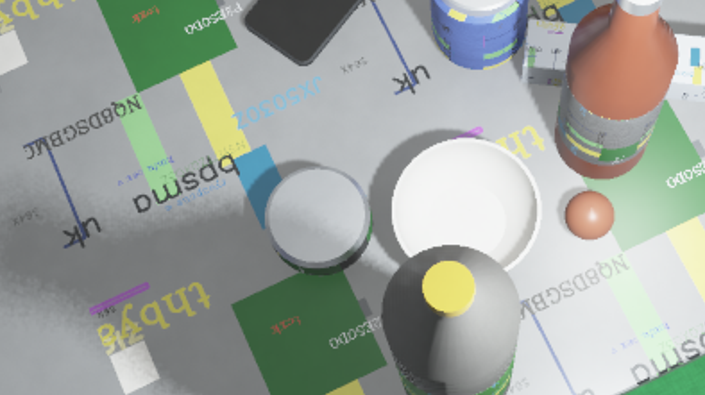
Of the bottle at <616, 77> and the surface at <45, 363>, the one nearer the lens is the bottle at <616, 77>.
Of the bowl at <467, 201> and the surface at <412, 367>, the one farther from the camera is the bowl at <467, 201>.
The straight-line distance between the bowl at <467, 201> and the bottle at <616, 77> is 23 centimeters.
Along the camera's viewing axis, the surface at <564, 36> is 111 centimeters out.
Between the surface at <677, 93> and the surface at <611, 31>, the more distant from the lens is the surface at <677, 93>.
